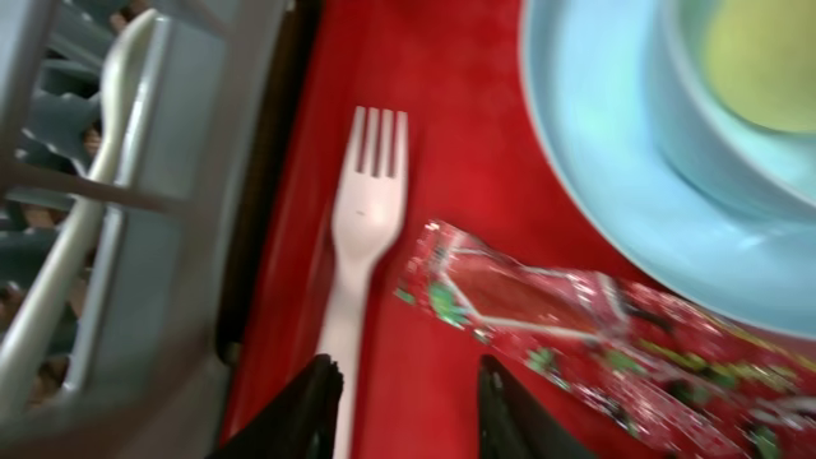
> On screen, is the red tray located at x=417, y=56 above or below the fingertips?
above
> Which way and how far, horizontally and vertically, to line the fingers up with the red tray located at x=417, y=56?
right 4 mm, then up 62 mm
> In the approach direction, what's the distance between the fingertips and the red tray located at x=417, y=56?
110 mm
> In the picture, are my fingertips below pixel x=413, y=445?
no
